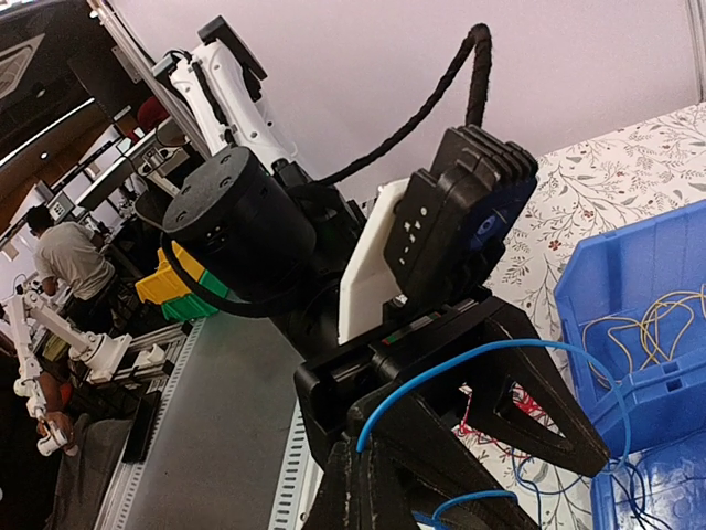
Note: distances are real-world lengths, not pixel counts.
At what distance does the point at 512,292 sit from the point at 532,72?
41.7 centimetres

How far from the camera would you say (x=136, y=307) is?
3.012m

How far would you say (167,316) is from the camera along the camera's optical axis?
0.832 meters

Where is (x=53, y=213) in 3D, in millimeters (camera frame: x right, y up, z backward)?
(-2731, 445, -2641)

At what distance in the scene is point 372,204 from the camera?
0.790m

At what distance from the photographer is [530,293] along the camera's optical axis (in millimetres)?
428

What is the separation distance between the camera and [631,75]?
519 mm

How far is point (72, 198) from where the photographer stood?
297.2 centimetres

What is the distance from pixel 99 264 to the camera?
92.73 inches

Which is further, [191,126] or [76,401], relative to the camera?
[76,401]

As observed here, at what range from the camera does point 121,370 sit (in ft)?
2.724

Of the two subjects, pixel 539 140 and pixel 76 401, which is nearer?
pixel 539 140

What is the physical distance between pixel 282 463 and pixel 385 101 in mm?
616

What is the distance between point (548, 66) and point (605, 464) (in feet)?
2.195

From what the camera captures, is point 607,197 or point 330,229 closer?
point 330,229

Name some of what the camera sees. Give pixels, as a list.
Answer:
- yellow cables (651, 320)

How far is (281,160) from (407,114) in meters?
0.472

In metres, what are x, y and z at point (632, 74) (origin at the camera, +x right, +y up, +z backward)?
(0.530, 0.358, -0.517)
